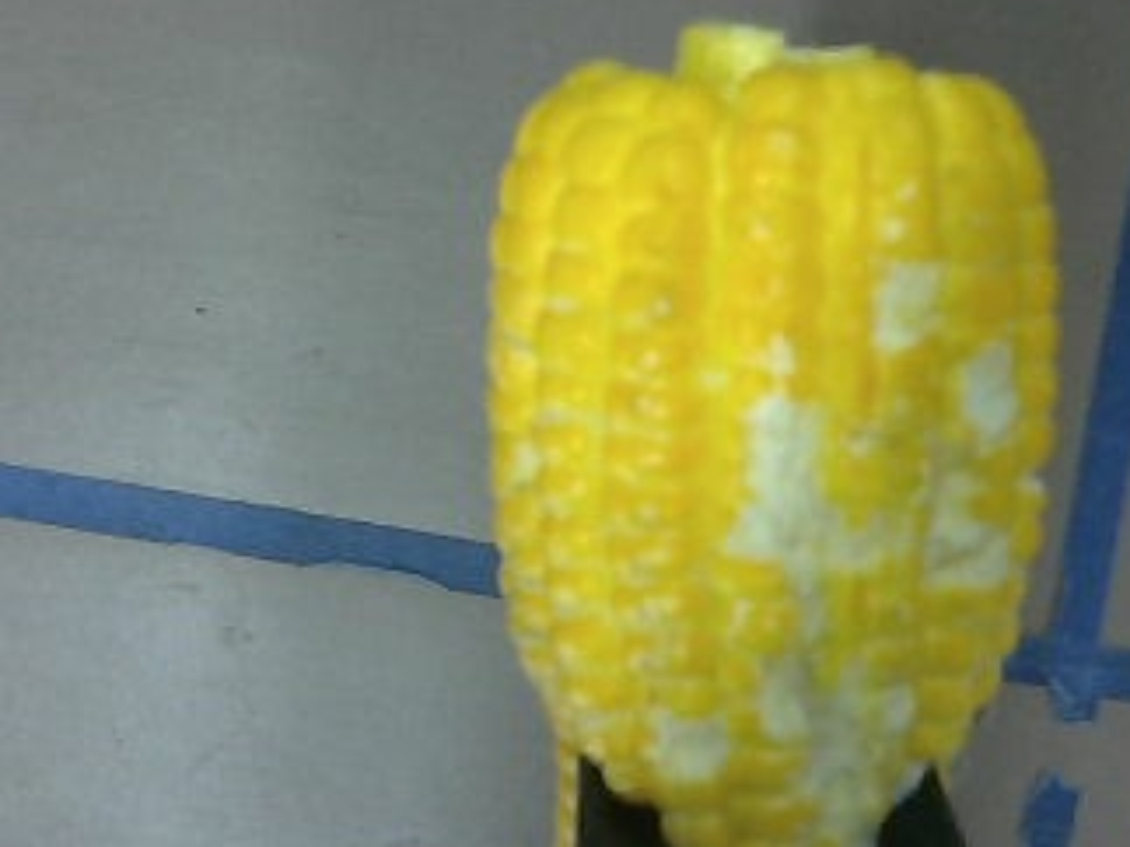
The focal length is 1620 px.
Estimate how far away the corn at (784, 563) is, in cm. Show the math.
True size ~ 4.4 cm
Edge pixels: (502, 563), (1023, 563)
Size in the image = 1023 - 502 = 521 px
Depth = focal length * true size / size in the image = 1620 * 4.4 / 521 = 13.7 cm
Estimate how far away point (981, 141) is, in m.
0.132
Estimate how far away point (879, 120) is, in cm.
12.9
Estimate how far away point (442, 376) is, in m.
0.305
